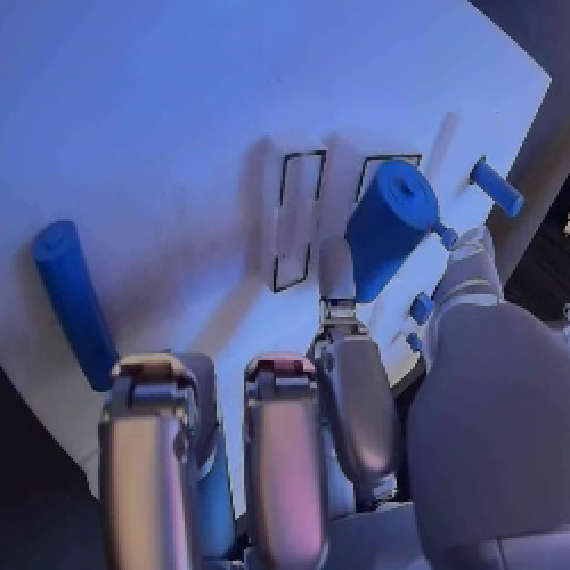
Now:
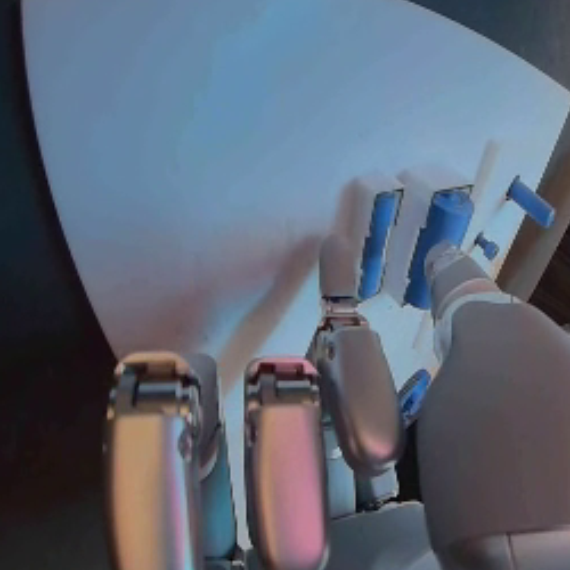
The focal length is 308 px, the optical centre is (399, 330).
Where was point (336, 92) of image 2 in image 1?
[234, 24]
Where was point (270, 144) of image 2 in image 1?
[147, 89]
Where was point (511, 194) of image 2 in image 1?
[475, 178]
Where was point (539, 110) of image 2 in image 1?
[511, 86]
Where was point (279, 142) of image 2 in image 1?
[159, 86]
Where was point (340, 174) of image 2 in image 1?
[245, 129]
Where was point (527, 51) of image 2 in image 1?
[497, 13]
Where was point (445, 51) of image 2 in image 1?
out of view
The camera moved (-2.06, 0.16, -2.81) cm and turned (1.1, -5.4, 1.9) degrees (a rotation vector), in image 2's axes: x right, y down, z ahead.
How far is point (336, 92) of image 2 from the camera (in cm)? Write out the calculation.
In image 1: (234, 24)
Lens distortion: too large to triangulate
Depth by eye ≈ 9.9 cm
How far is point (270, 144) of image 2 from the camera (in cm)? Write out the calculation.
In image 1: (147, 89)
Lens distortion: too large to triangulate
Depth by eye ≈ 9.3 cm
